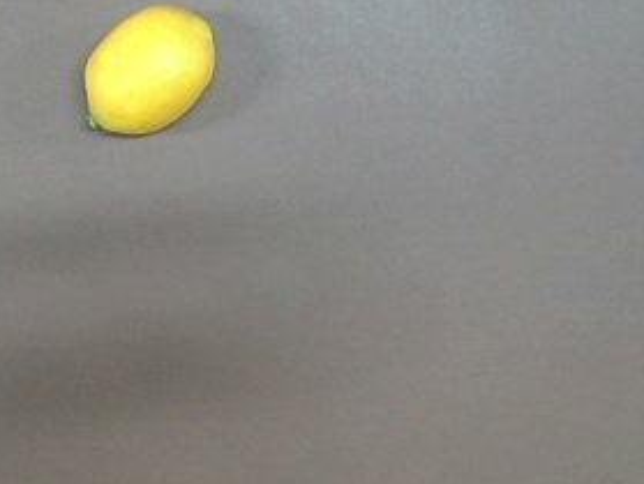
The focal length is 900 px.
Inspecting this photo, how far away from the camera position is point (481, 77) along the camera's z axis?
565 mm

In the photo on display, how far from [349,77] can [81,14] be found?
0.171 meters

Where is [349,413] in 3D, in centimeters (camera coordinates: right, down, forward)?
(1.7, 11.3, 59.6)

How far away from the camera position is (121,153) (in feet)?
1.827

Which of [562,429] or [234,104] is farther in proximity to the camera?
[562,429]

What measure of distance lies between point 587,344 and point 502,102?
0.168 m

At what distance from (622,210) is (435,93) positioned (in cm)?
14.2

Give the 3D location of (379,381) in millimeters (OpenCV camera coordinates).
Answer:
(36, 91, 593)

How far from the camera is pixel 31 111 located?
54.8 cm

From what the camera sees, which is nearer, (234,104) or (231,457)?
(234,104)

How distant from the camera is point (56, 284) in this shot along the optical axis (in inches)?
22.34

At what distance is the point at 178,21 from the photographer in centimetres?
49.7

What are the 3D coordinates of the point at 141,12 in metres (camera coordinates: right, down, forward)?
(-0.104, -0.132, 0.503)

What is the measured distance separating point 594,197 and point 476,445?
0.180m

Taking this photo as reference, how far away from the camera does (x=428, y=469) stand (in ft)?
1.988

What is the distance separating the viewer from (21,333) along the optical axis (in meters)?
0.571

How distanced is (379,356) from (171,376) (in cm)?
13.6

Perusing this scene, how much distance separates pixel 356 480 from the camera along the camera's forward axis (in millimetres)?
604

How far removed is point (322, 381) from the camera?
23.26 inches

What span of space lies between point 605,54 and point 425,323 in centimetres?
20.3
